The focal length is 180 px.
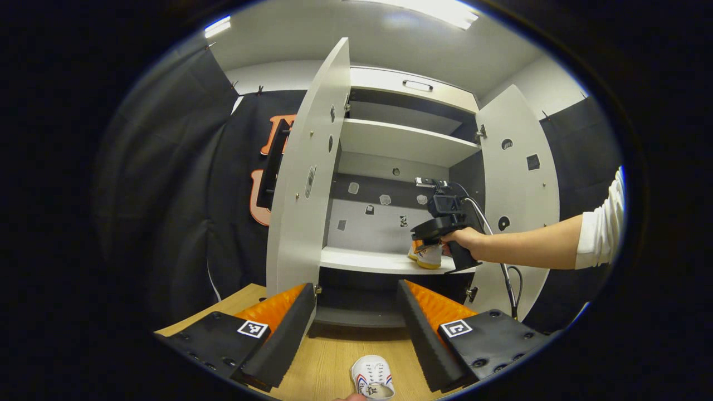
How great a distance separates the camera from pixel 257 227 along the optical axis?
782mm

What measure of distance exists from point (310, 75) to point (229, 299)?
5.478ft

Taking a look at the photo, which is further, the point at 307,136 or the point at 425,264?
the point at 425,264

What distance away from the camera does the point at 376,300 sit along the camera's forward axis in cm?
57.8

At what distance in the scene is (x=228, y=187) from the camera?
2.538 ft

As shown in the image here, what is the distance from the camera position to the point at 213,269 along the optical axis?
0.658 metres

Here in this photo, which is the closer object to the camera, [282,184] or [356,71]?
[282,184]

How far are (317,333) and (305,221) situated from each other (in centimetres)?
44.0

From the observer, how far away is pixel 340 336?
0.423 meters

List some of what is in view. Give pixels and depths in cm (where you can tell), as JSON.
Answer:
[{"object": "matching shoe", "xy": [374, 377]}, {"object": "shelf", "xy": [362, 260], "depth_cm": 47.4}]

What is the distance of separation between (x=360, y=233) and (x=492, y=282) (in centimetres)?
49.0

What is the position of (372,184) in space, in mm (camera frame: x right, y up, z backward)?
(62, 81, -656)

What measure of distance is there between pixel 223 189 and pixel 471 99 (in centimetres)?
124.8

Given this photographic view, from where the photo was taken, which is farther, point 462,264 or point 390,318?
point 390,318

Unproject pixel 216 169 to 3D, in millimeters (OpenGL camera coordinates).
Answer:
(-771, 219, -752)

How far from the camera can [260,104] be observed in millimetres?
849

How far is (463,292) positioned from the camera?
1.406ft

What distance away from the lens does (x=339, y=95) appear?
0.332 metres
